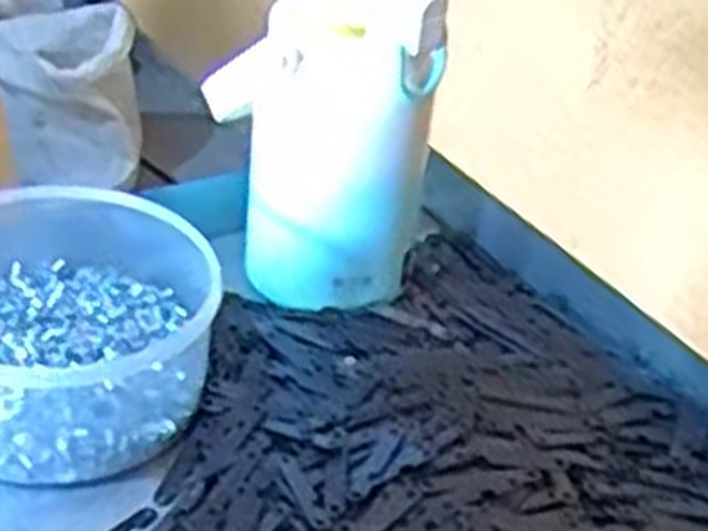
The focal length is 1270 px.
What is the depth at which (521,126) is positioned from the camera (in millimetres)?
1932

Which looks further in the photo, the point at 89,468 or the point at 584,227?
the point at 584,227

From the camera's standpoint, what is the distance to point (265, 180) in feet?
2.140

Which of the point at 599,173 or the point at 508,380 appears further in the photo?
the point at 599,173

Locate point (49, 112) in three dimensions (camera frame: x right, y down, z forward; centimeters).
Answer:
(-56.1, -28.3, 230.2)

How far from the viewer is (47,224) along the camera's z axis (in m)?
0.629

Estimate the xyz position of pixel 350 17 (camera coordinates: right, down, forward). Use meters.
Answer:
(-0.002, -0.115, 0.590)

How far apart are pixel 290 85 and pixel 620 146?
1198 mm

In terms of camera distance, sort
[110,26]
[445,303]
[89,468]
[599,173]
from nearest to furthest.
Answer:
[89,468]
[445,303]
[599,173]
[110,26]

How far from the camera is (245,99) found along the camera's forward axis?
0.644 m

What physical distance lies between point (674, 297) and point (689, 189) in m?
0.150

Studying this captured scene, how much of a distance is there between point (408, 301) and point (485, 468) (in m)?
0.159

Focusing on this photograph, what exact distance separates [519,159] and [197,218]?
50.30 inches

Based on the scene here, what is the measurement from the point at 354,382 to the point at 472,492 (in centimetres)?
9.8

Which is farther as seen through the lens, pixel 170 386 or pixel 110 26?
pixel 110 26

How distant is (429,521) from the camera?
505mm

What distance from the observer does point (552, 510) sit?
1.723 ft

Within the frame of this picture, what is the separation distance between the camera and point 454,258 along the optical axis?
2.399 ft

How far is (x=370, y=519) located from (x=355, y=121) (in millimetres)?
202

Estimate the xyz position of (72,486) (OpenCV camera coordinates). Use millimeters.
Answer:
(-122, 96, 543)

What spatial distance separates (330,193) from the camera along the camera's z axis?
63.4cm

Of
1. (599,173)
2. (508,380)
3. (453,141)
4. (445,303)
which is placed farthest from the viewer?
(453,141)

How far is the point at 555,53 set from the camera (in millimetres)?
1804
